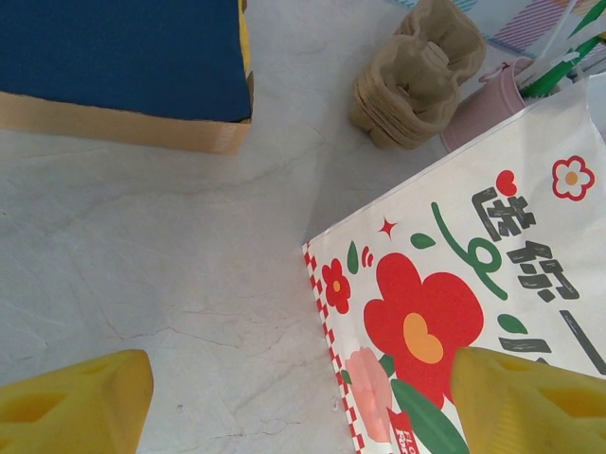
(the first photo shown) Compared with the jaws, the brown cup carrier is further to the right in the image.
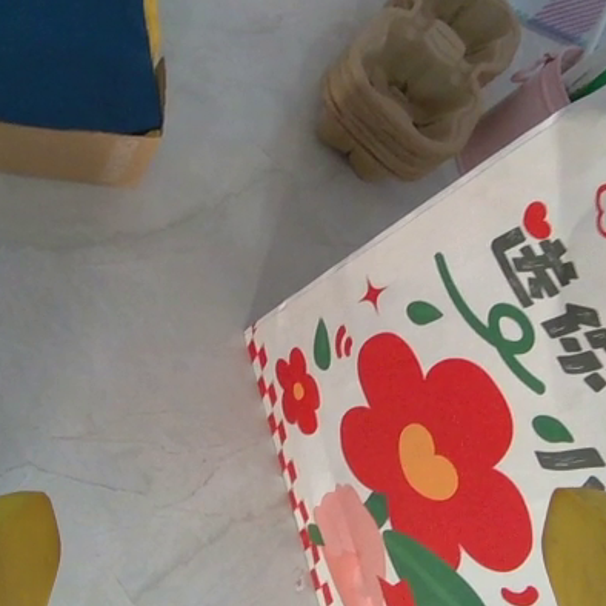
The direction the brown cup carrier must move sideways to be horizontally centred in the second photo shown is left.
